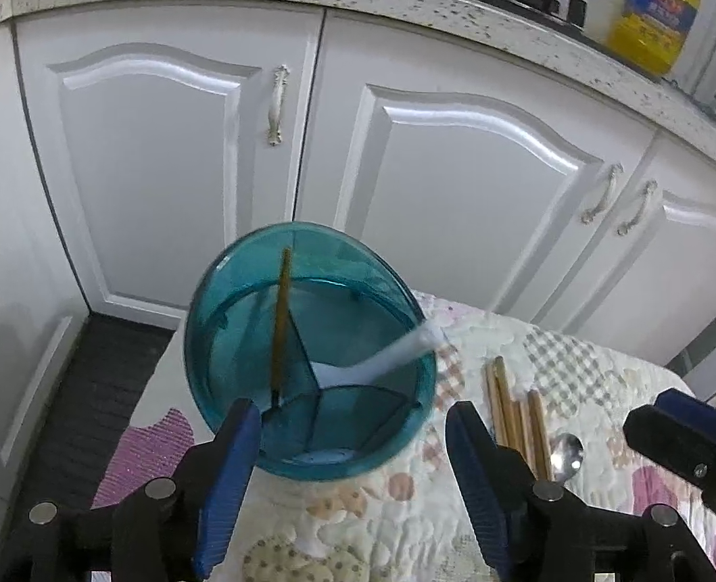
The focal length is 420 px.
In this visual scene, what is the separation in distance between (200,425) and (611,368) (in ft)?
1.330

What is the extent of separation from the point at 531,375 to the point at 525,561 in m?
0.331

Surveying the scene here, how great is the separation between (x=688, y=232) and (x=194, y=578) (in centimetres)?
75.5

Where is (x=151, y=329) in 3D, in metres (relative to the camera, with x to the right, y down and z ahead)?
(-0.462, 0.082, 0.852)

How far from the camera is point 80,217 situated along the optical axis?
61.0 centimetres

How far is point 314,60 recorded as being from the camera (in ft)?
1.388

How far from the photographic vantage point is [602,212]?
0.529 m

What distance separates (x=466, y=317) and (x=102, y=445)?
2.322ft

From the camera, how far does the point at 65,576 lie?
0.156 feet

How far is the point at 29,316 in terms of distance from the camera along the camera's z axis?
57.8 cm

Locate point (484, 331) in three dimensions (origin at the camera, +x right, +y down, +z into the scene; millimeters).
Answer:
(121, 38, 386)

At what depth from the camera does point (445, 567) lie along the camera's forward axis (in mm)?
233

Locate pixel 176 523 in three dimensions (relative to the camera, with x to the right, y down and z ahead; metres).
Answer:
(-0.035, 0.044, 0.065)

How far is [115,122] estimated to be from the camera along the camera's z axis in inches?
18.80

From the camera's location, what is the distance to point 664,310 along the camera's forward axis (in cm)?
66.6

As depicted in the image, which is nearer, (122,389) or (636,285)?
(636,285)

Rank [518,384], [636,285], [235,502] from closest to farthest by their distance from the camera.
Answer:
[235,502] < [518,384] < [636,285]

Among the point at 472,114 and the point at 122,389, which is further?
the point at 122,389

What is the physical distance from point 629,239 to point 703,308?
323 millimetres

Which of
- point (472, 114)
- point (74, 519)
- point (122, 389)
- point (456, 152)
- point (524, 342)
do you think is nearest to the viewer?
point (74, 519)

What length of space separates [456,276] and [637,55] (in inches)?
28.16

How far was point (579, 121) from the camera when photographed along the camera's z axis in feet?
1.428
